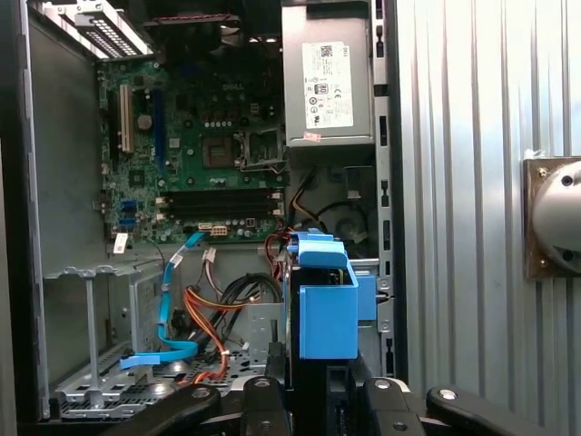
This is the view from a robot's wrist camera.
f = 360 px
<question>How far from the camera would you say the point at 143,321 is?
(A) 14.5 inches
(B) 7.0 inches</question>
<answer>A</answer>
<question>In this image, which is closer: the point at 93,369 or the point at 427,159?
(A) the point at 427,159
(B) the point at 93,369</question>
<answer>B</answer>
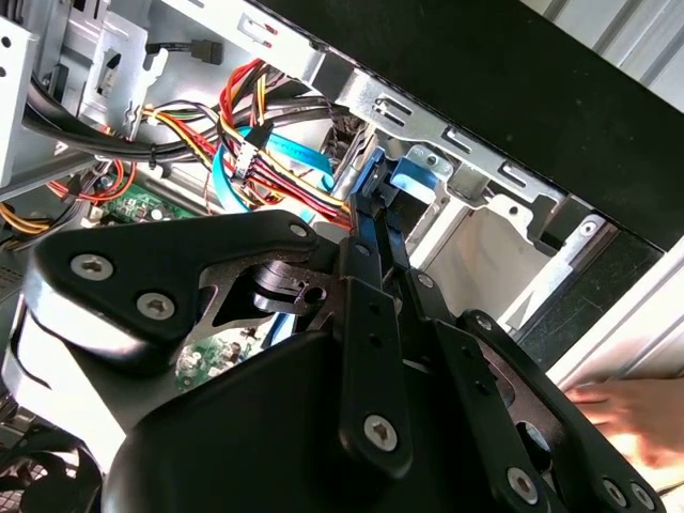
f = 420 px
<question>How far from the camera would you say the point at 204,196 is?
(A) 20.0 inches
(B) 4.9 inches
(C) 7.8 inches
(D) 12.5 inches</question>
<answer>D</answer>
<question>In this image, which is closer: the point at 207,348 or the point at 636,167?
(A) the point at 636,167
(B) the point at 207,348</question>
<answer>A</answer>
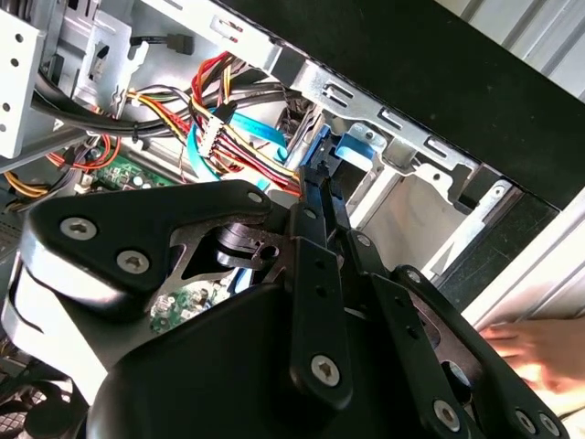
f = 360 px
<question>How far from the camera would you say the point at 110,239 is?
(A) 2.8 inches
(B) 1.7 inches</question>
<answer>A</answer>
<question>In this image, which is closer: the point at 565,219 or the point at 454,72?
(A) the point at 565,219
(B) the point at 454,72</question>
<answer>B</answer>
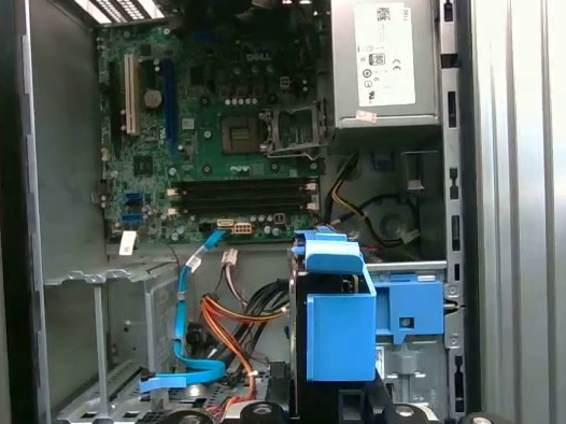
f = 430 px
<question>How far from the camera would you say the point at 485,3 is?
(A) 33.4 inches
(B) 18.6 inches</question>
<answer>B</answer>
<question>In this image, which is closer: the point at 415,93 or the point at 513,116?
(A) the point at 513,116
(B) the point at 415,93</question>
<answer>B</answer>
